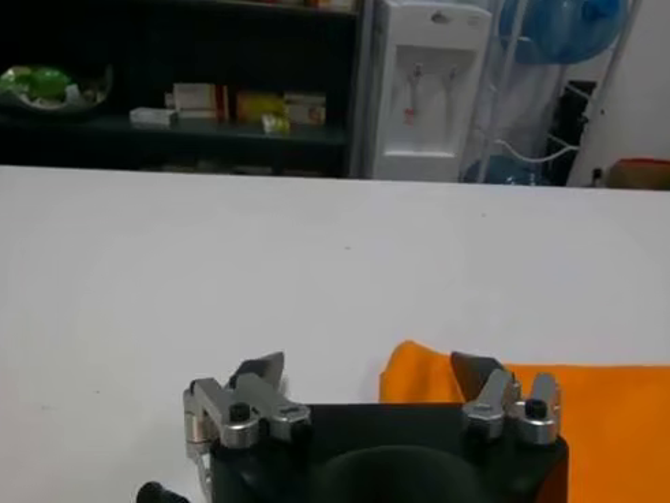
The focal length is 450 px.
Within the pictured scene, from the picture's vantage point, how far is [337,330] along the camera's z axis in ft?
0.86

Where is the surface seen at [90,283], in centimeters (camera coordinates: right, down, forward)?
(-15.3, 2.0, 28.5)

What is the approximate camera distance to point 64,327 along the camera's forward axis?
0.25m

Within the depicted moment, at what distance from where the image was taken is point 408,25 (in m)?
1.22

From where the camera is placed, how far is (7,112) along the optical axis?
4.662ft

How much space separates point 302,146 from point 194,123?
14.74 inches

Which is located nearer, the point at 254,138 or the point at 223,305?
the point at 223,305

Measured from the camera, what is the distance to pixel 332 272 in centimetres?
30.9

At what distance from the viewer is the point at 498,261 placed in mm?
334

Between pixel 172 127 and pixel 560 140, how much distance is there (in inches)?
54.96

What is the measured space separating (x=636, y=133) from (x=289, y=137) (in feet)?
4.82

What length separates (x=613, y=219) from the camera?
405 millimetres

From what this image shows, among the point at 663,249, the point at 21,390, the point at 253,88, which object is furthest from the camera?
the point at 253,88

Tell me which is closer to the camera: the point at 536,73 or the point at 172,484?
the point at 172,484

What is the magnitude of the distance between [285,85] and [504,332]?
1533 mm

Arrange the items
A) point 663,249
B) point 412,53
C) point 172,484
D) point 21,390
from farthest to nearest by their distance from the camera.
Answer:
point 412,53 → point 663,249 → point 21,390 → point 172,484

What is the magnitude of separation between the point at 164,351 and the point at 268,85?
1.54 metres

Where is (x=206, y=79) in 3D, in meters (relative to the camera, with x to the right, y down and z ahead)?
(-0.454, -0.607, 1.609)

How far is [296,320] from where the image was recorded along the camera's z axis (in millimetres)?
268

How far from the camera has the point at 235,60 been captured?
1.58 m

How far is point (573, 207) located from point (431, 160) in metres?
1.08

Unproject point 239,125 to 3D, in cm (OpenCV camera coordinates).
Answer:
(-32.4, -42.8, 154.0)

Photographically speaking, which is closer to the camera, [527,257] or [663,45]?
[527,257]
